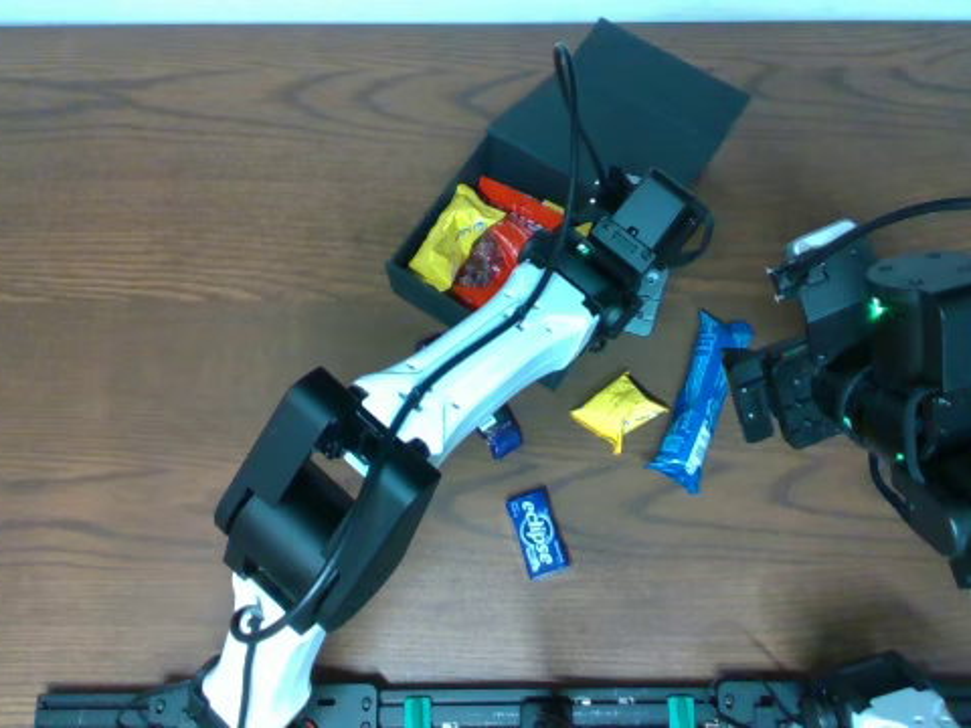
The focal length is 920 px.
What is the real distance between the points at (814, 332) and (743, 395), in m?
0.060
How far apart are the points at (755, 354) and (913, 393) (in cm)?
12.7
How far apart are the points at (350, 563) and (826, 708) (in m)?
0.417
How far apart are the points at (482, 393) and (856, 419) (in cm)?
22.0
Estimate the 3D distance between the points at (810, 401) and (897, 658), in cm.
25.8
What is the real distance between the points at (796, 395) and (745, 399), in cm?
3.3
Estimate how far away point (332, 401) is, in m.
0.486
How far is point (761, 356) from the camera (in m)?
0.593
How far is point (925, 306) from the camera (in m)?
0.453
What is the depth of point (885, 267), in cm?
49.1
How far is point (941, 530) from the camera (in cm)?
43.6
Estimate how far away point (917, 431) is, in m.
0.485
